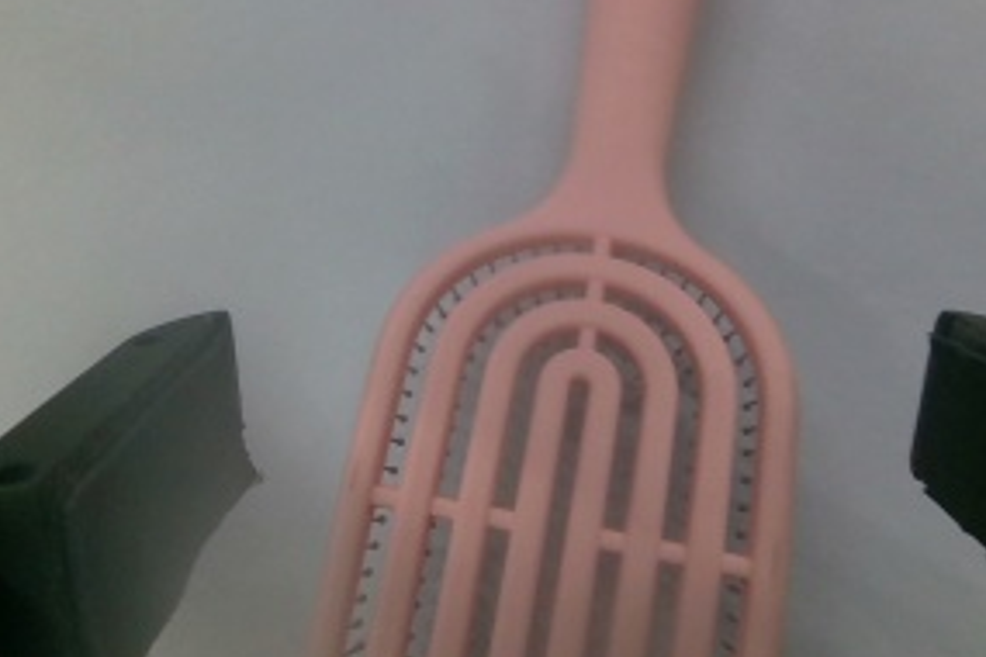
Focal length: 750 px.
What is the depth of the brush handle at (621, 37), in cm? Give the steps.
True size ≈ 2.2 cm
Edge pixels: (584, 33), (687, 46)
Apparent size = √((687 − 584)² + (46 − 33)²) = 104 px
Distance from the camera = focal length × true size ÷ apparent size = 750 × 2.2 ÷ 104 = 15.9 cm
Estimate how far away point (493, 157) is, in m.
0.181
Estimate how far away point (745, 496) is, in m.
0.125
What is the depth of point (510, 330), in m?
0.137
